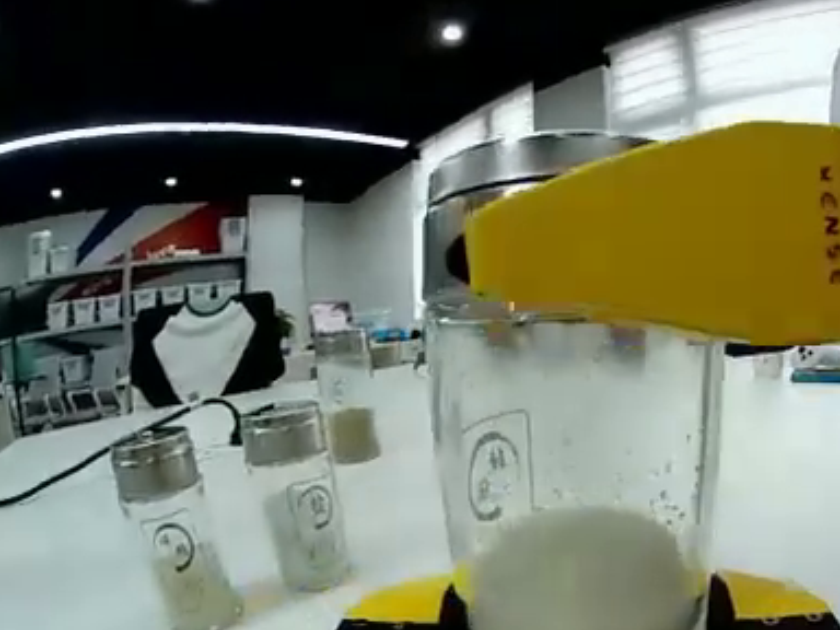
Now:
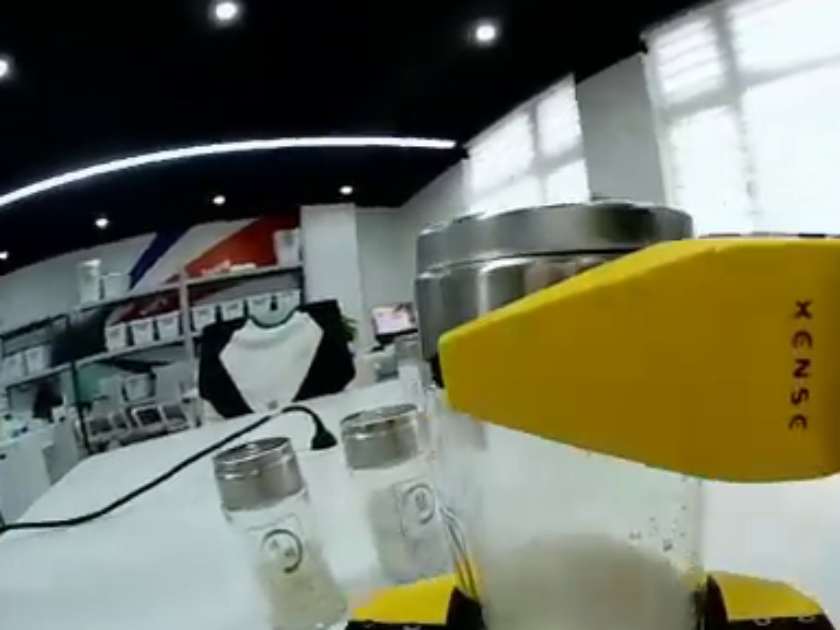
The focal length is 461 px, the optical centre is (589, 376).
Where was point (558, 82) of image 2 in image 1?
[517, 89]
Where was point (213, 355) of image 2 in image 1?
[146, 340]
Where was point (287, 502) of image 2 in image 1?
[182, 495]
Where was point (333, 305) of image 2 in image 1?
[268, 297]
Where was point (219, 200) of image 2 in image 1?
[171, 181]
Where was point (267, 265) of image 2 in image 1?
[211, 253]
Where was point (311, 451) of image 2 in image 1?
[224, 446]
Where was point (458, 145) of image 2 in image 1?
[410, 145]
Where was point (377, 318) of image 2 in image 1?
[314, 315]
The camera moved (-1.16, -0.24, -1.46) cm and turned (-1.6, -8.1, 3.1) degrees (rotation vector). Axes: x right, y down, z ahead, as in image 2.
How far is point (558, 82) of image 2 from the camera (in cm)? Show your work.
In image 1: (517, 89)
Lens distortion: too large to triangulate
Depth ≈ 301.9 cm
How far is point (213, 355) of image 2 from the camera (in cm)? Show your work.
In image 1: (146, 340)
Lens distortion: too large to triangulate
Depth ≈ 93.4 cm
